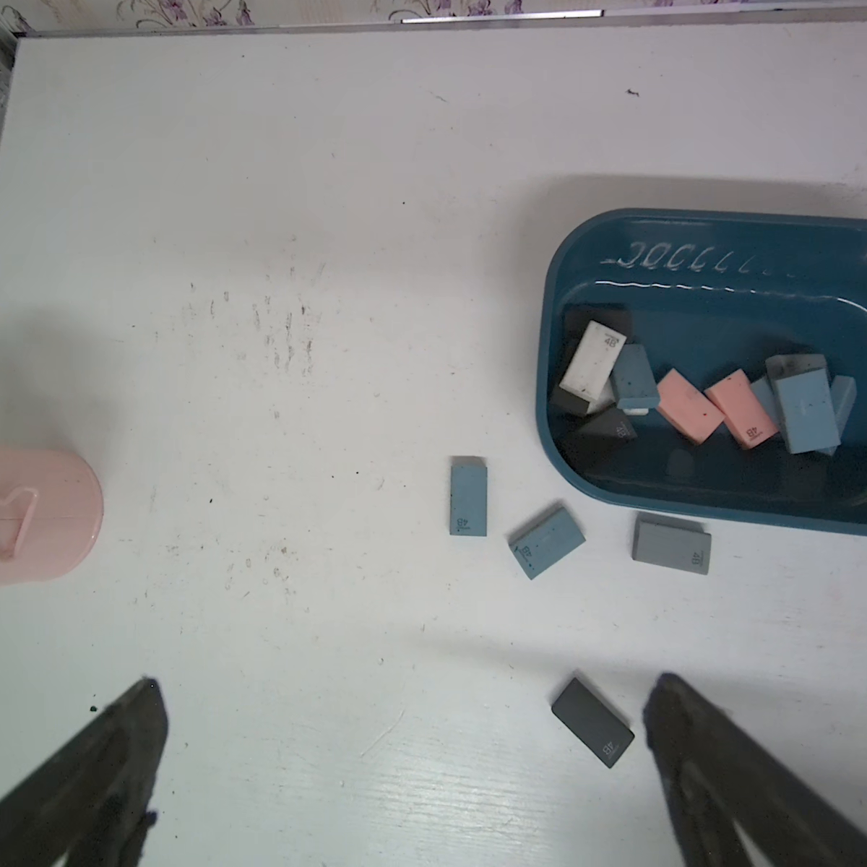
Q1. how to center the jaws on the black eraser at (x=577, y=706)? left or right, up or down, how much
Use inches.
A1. Roughly 4.2 in right and 7.7 in down.

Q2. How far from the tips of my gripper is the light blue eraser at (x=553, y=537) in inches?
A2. About 9.6 in from the light blue eraser at (x=553, y=537).

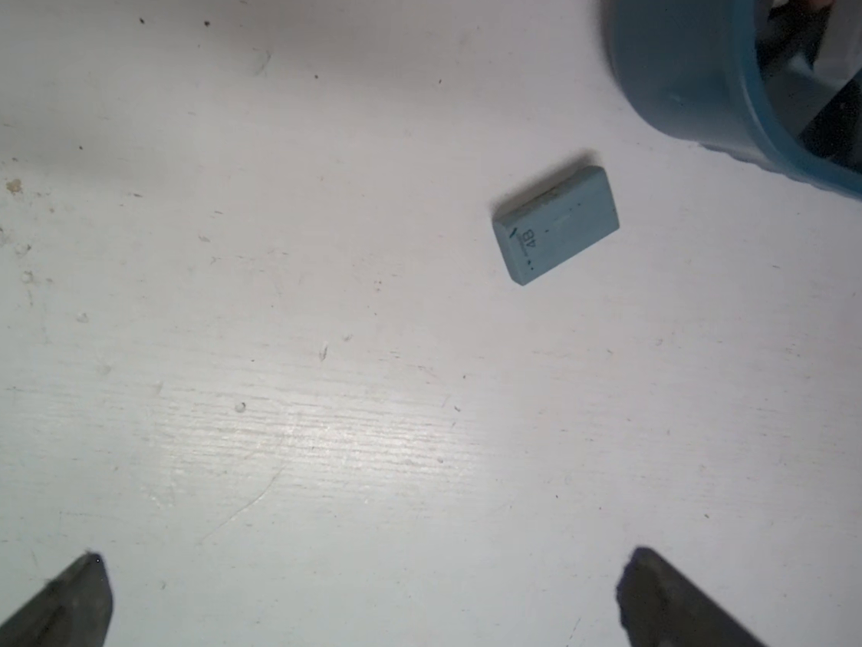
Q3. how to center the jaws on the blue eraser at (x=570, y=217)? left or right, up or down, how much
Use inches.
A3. Roughly 2.9 in right and 0.9 in up.

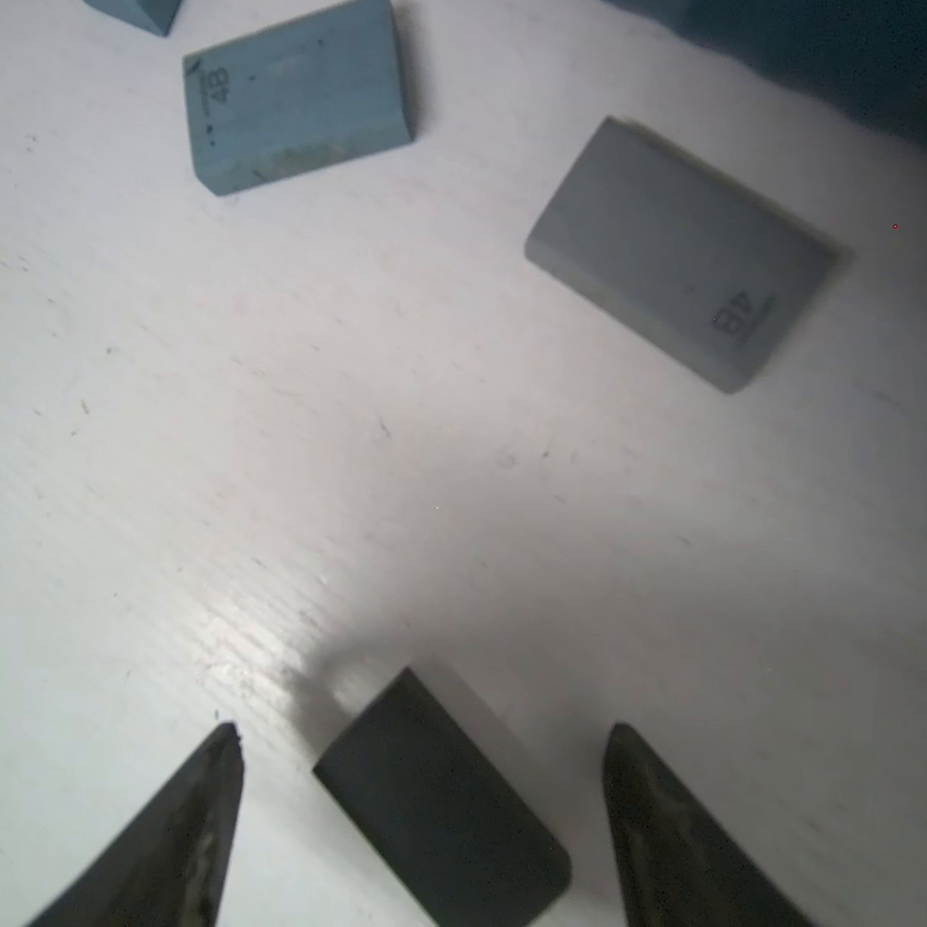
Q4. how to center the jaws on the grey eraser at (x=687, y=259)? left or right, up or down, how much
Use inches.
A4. Roughly 1.8 in right and 3.0 in up.

